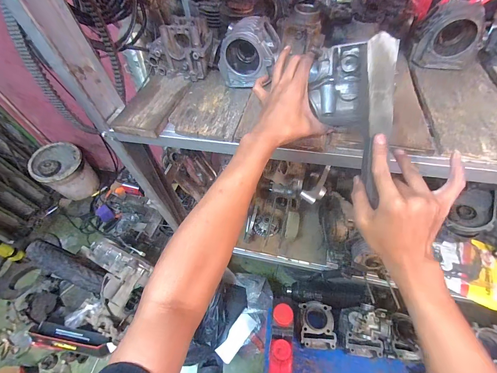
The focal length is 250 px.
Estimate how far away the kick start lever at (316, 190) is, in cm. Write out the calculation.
Endpoints: (330, 167), (300, 197)
Actual span ≈ 14.8 cm
Span in the image = √((330 - 300)² + (197 - 167)²) = 42 px
Depth = focal length · actual span / span in the image = 250 · 14.8 / 42 = 88.1 cm
